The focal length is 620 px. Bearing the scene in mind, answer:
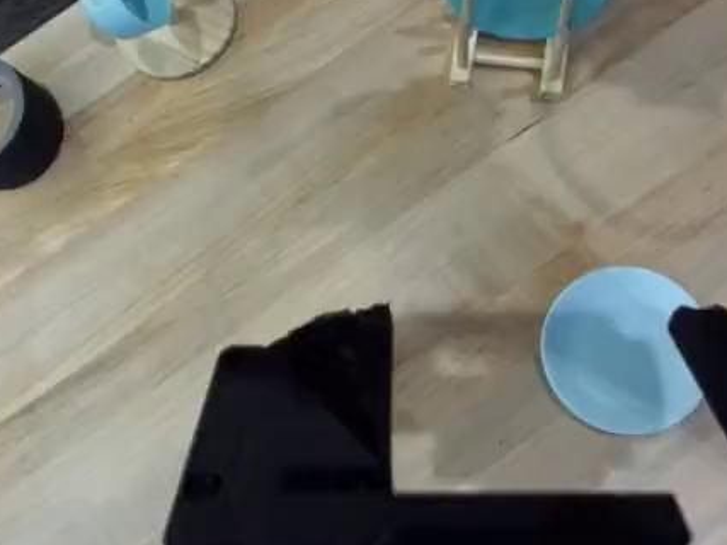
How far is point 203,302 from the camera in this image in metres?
0.473

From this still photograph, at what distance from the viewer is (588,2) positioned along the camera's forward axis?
0.410 metres

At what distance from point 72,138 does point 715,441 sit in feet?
1.746

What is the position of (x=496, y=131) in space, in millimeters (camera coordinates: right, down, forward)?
(100, -106, 464)

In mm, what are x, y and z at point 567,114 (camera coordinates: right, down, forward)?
(153, -118, 459)

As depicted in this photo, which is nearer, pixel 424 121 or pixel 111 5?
pixel 111 5

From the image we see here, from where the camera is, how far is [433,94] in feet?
1.564

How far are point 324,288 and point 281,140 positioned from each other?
12.3 cm

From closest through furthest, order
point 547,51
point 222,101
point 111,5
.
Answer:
1. point 111,5
2. point 547,51
3. point 222,101

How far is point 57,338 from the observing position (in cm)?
48.5

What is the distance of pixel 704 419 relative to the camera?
40.7 centimetres

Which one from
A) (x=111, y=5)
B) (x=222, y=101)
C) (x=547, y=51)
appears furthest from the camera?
(x=222, y=101)

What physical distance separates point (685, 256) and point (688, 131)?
93 millimetres

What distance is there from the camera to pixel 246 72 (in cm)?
50.3

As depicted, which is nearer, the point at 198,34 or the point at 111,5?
the point at 111,5

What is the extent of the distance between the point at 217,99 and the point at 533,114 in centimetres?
24.9

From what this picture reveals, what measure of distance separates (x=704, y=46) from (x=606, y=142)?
0.342 feet

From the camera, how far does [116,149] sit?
0.507m

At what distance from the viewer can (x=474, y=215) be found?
0.455 meters

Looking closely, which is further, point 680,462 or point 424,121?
point 424,121

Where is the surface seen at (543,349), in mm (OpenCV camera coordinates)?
(125, 54, 423)

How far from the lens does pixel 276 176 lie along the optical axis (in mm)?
483

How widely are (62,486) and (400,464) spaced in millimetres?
249
